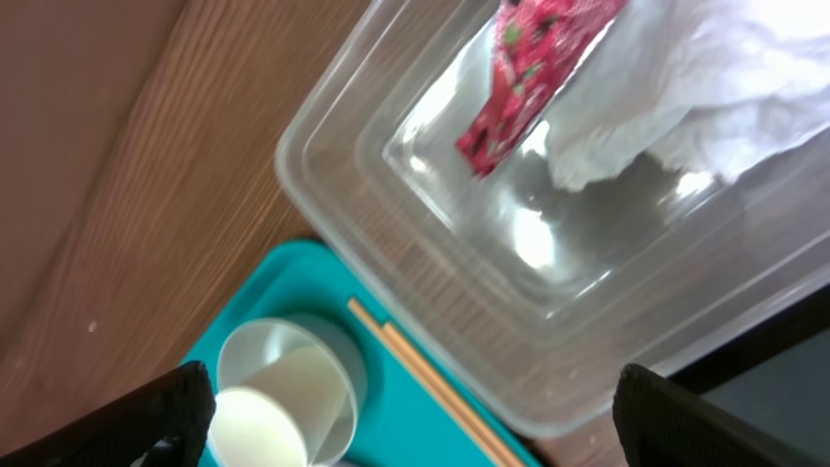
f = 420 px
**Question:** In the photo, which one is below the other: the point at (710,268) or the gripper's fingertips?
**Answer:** The gripper's fingertips

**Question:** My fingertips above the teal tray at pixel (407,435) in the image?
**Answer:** Yes

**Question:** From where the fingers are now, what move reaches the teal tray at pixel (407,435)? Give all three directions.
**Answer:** Left: 0.4 cm, down: 21.8 cm, forward: 16.7 cm

